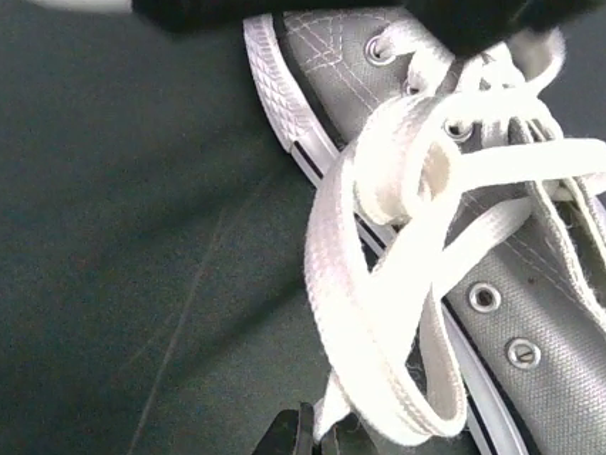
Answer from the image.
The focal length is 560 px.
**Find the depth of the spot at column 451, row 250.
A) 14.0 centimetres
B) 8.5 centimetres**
A

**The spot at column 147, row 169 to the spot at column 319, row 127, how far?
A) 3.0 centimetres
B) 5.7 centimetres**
B

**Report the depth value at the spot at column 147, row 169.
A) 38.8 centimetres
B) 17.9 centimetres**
B

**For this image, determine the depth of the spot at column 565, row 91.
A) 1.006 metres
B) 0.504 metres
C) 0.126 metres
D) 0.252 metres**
D

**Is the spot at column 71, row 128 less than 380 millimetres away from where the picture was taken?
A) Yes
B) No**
A

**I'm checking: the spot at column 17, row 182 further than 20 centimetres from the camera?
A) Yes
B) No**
B

